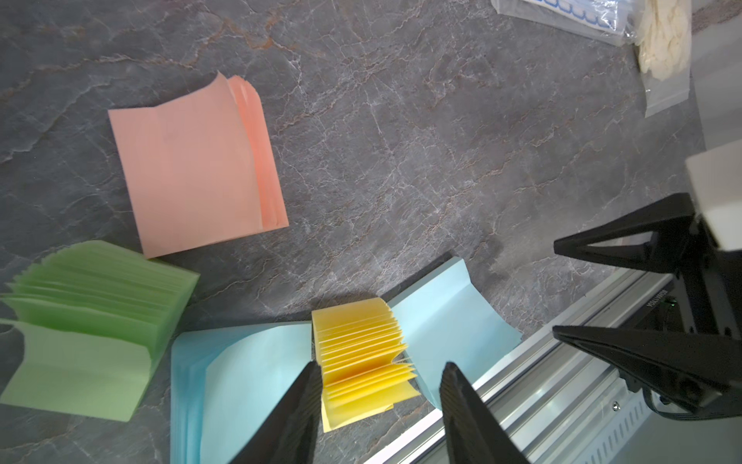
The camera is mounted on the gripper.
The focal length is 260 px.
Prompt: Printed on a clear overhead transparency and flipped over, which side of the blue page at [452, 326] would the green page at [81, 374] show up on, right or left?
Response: Right.

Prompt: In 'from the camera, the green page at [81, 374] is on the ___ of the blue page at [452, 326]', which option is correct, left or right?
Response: Left.

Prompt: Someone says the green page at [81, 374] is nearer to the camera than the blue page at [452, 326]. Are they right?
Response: Yes.

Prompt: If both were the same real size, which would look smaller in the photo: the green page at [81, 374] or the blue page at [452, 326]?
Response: The blue page.

